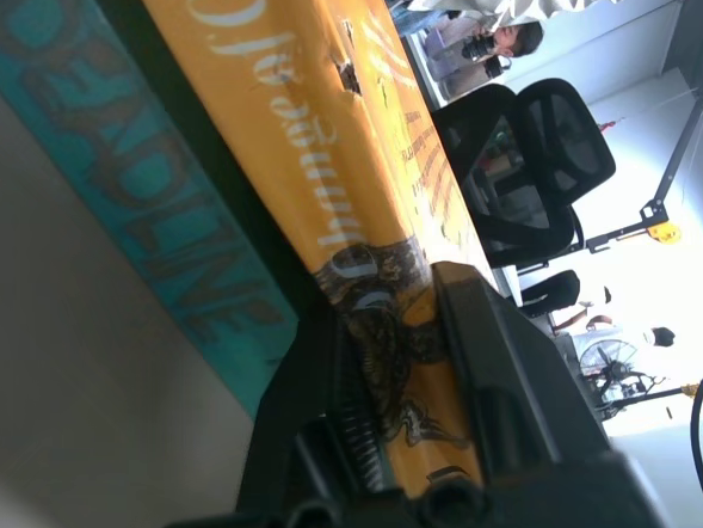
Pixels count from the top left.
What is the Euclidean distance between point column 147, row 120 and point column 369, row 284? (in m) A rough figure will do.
Around 0.06m.
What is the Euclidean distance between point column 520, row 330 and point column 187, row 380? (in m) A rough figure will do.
Around 0.09m.
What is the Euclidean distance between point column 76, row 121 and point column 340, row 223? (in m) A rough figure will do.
Around 0.06m.
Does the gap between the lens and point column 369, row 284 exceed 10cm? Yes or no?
no
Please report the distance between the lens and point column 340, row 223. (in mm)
Maybe 74mm.
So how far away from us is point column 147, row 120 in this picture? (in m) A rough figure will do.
Estimated at 0.09m.
